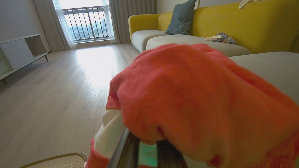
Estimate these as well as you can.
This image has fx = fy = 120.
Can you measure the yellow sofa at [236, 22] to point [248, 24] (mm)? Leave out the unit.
112
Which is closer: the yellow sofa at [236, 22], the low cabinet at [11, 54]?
yellow sofa
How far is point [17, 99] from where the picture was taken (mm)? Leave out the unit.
1089
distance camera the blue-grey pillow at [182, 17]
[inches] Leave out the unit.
59.8
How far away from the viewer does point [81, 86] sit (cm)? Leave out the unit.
122.9
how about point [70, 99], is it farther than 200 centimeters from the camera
no
